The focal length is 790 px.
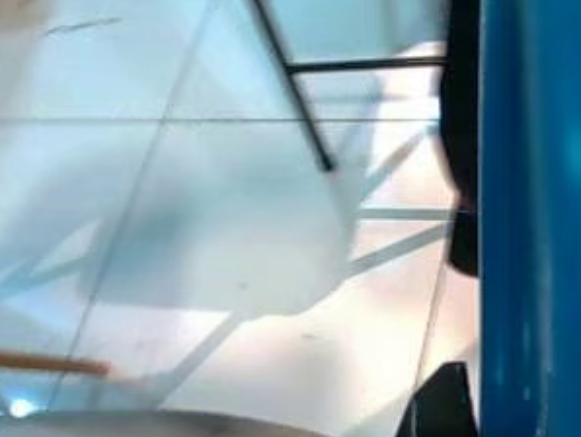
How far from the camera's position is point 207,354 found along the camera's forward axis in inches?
42.25

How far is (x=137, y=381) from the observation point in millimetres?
1098

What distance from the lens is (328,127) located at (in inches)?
47.03

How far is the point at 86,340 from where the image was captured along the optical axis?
1180 millimetres

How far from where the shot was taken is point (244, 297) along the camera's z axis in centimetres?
109.8

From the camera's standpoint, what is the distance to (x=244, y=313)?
108.4 cm
